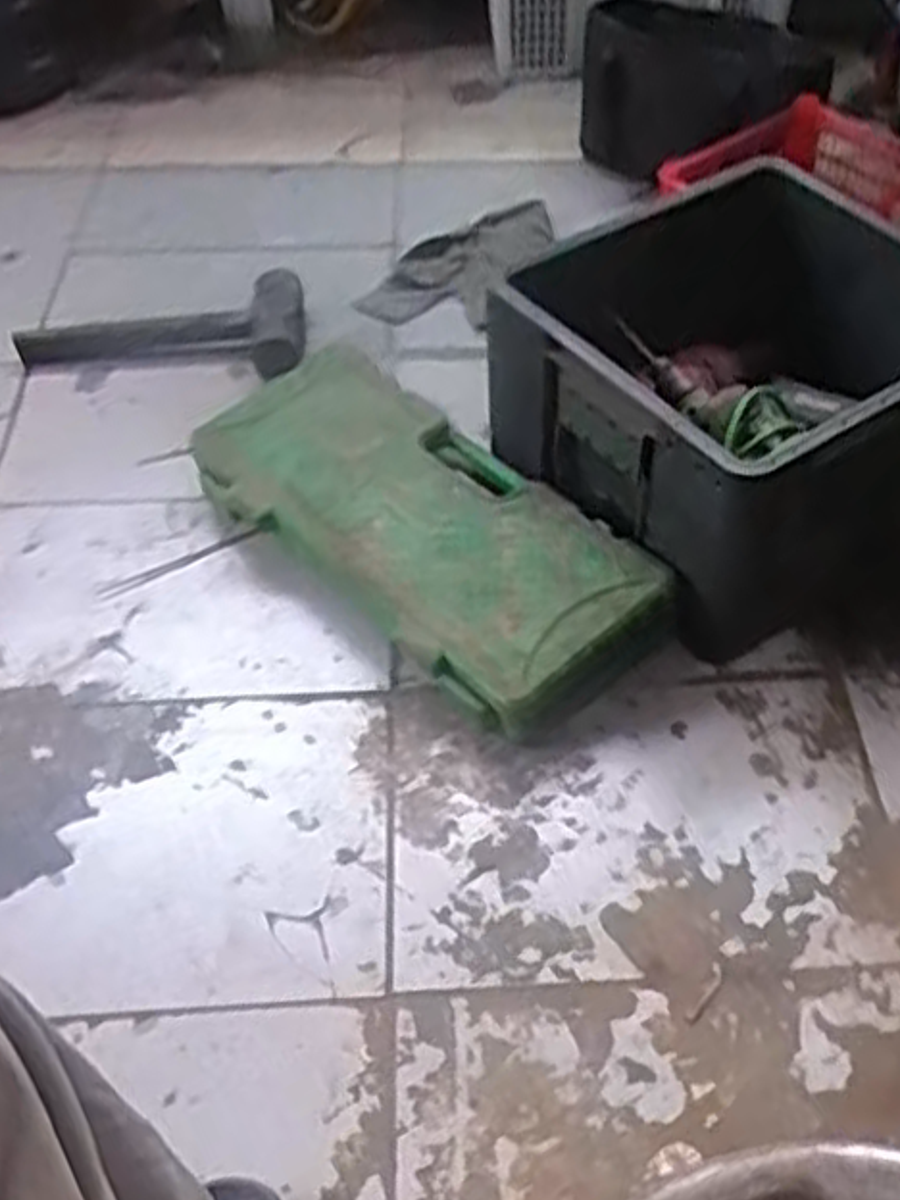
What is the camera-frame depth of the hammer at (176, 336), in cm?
133.8
